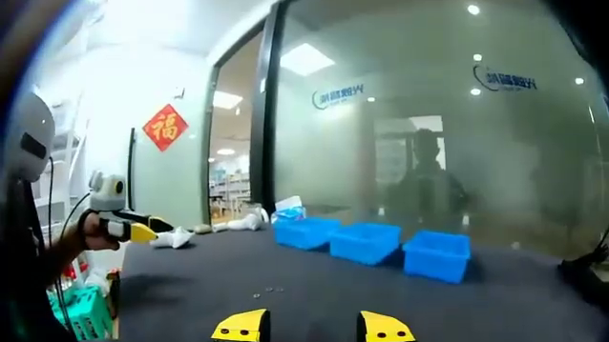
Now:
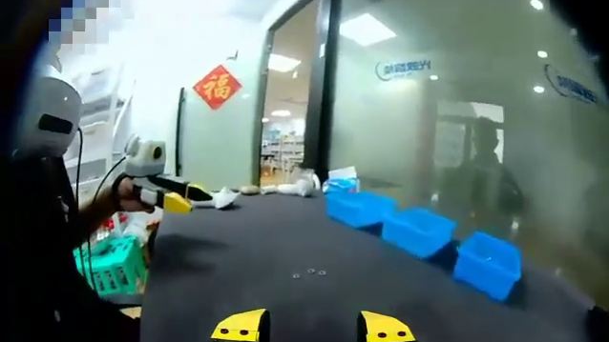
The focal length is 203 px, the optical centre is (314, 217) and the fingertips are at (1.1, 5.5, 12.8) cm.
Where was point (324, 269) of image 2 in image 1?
[281, 287]
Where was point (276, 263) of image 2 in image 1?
[237, 287]
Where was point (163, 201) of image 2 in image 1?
[130, 231]
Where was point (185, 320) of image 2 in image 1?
out of view
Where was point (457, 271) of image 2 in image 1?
[407, 266]
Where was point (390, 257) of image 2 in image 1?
[342, 269]
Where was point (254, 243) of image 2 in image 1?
[214, 274]
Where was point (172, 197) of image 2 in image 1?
[138, 226]
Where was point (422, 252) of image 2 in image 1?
[371, 260]
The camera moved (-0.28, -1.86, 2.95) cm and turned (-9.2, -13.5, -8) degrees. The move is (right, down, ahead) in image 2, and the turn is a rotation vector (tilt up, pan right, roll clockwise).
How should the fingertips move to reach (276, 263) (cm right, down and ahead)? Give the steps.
Same point in image 1: (237, 287)
Lens distortion: too large to triangulate
Estimated depth ≈ 28.9 cm
Right of the camera ≈ -5.7 cm
Down from the camera ≈ 6.7 cm
Offset = (right, down, depth) - fingertips = (-5.7, 6.7, 28.9) - (1.1, 5.5, 12.8) = (-6.8, 1.2, 16.1) cm
Between the fingers? no
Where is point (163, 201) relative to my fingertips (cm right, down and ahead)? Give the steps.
Same point in image 1: (130, 231)
Lens distortion: too large to triangulate
Estimated depth ≈ 23.6 cm
Right of the camera ≈ -22.2 cm
Down from the camera ≈ -2.4 cm
Offset = (right, down, depth) - fingertips = (-22.2, -2.4, 23.6) - (1.1, 5.5, 12.8) = (-23.3, -7.9, 10.8) cm
Between the fingers? no
